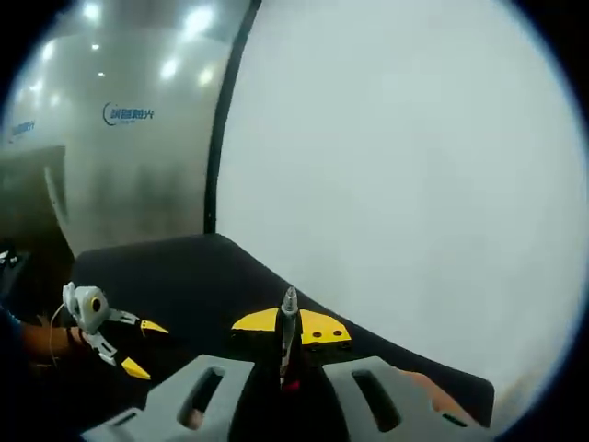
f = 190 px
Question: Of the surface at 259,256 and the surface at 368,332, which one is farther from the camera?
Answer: the surface at 259,256

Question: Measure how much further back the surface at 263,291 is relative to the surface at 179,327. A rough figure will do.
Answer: ~20 cm

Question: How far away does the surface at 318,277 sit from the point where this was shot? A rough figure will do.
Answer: ~49 cm

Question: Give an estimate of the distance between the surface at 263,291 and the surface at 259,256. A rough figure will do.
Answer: ~17 cm

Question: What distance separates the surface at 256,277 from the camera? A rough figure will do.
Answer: ~57 cm

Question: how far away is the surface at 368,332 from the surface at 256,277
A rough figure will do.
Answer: ~36 cm

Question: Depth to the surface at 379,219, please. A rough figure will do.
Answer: ~37 cm

